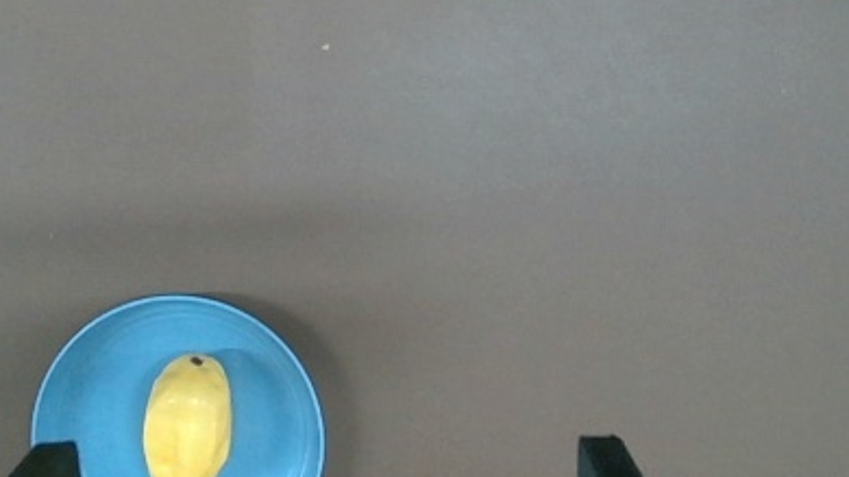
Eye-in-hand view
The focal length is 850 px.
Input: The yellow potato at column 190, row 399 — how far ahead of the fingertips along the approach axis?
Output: It's 0.347 metres.
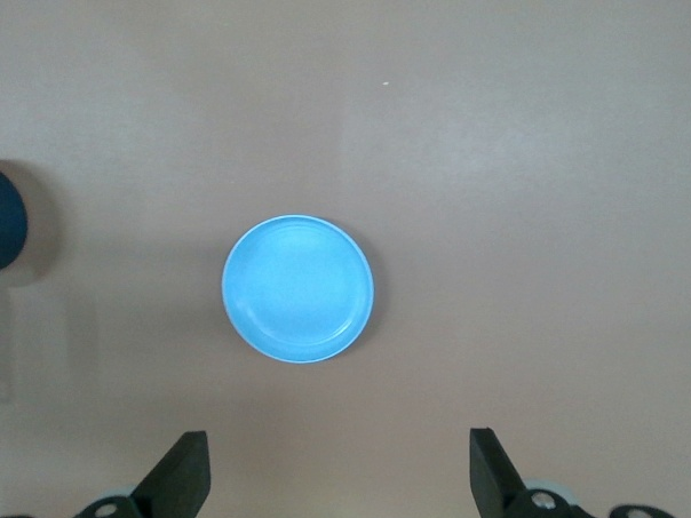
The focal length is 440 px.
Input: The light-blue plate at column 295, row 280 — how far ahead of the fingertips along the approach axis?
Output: It's 0.433 metres.
